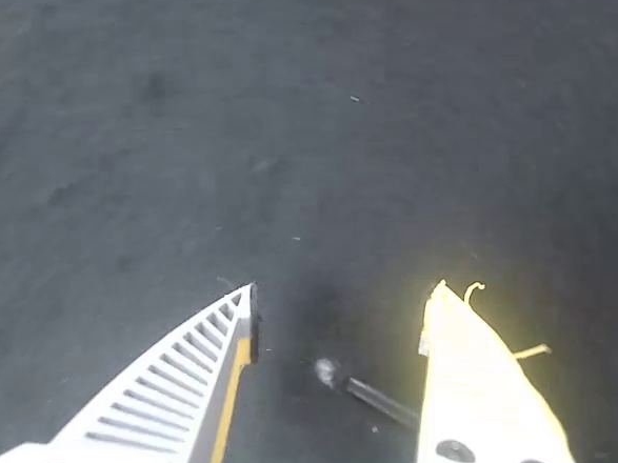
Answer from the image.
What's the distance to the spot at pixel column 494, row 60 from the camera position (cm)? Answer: 16.6 cm, roughly.
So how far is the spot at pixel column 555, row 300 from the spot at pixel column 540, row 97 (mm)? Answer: The distance is about 68 mm.
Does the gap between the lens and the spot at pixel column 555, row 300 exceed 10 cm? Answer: yes
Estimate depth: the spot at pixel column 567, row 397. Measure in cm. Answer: Approximately 14.1 cm.
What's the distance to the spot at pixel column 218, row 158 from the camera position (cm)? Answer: Looks like 15.8 cm.
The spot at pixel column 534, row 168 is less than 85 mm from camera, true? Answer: no
